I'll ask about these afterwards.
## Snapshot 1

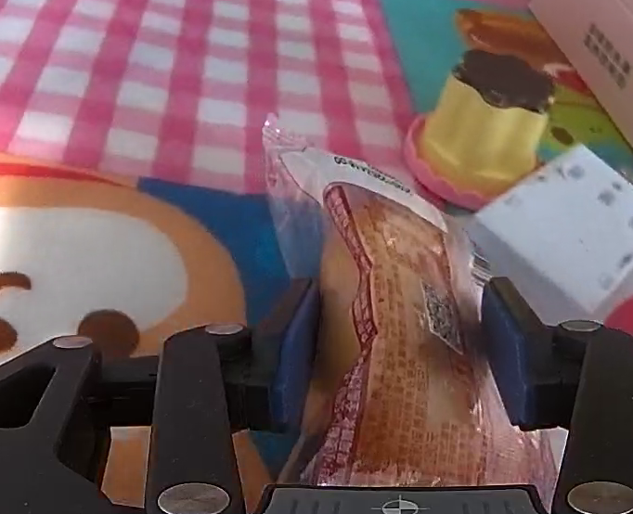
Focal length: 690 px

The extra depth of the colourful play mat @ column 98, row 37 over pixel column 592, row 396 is 0.179 meters.
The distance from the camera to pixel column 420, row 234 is 0.140 meters.
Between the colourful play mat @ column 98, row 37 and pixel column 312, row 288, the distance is 0.179 meters.
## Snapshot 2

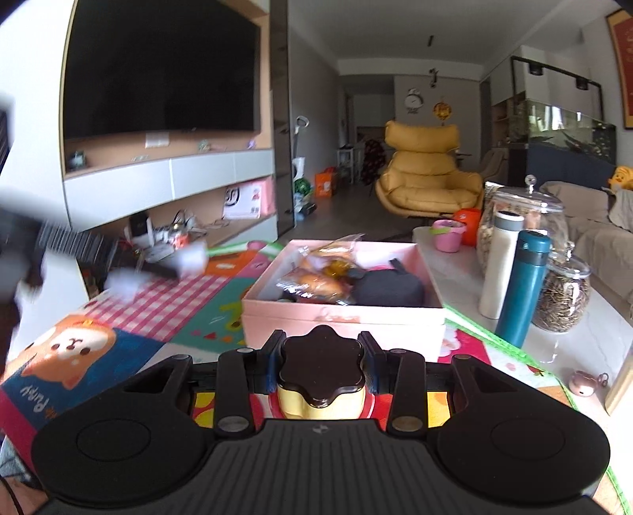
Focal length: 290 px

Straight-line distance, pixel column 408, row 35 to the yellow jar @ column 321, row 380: 4.966 meters.
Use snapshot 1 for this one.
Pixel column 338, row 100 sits 0.275 meters from the camera.
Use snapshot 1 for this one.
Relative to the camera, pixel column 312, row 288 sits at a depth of 0.134 meters.
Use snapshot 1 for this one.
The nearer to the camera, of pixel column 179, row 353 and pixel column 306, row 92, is pixel column 179, row 353.
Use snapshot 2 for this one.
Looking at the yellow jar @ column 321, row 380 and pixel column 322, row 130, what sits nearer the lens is the yellow jar @ column 321, row 380.
